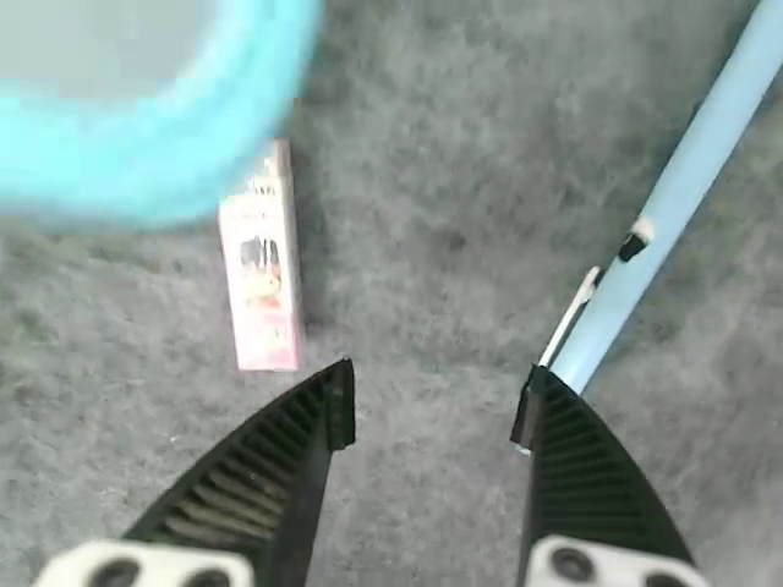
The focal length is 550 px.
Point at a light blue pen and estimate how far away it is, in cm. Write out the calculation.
Location: (685, 184)
Edges: (657, 183), (697, 207)
Size in the image = √((697 − 657)² + (207 − 183)²) = 47 px
Actual size ≈ 1.1 cm
Depth = focal length × actual size / size in the image = 550 × 1.1 / 47 = 12.9 cm
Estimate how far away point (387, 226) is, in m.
0.149
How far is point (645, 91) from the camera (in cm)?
13.4
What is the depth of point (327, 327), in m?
0.161
